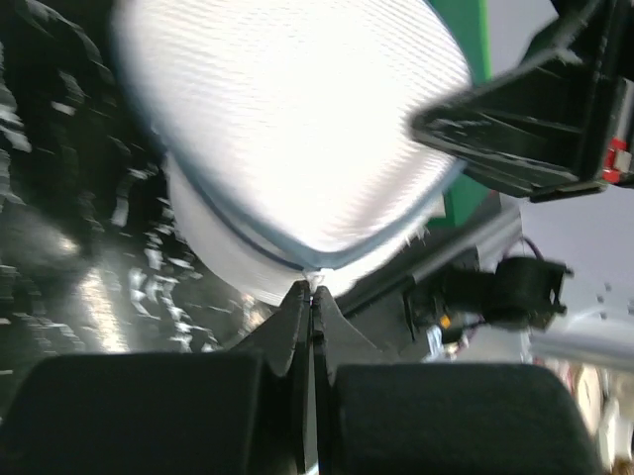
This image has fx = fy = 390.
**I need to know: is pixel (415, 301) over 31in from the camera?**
nope

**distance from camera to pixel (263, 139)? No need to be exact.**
~14cm

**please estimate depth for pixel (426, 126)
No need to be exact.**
~19cm

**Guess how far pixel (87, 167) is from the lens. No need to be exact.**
~25cm

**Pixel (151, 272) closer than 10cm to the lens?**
nope

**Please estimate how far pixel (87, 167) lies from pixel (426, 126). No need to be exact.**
~21cm

